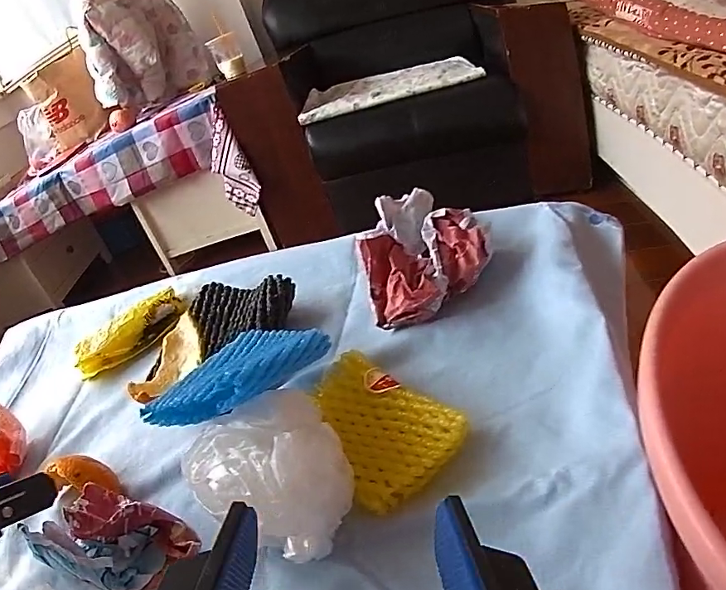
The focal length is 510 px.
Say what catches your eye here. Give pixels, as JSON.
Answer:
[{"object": "clear plastic bag", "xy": [272, 473]}, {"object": "yellow foam net", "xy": [392, 432]}]

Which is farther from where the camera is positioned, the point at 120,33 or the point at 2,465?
the point at 120,33

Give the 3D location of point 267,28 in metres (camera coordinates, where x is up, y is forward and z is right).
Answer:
(0.952, 1.606, -0.319)

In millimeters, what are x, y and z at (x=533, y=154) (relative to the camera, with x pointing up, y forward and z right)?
(380, 1259, 442)

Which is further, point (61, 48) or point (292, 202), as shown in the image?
point (61, 48)

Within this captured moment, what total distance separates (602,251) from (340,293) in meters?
0.164

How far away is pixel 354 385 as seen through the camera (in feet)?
0.758

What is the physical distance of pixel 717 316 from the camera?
0.199m

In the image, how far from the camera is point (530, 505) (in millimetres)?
166

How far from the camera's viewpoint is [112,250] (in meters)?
2.031

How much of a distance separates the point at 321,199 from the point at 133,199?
1.884ft

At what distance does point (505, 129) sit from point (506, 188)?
0.562ft

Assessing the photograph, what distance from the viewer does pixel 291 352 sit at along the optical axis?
0.216 metres

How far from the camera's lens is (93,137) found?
155.9cm

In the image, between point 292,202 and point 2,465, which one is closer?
point 2,465

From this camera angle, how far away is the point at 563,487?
6.54 inches

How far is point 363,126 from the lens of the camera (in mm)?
1228

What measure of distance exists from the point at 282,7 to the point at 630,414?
70.08 inches
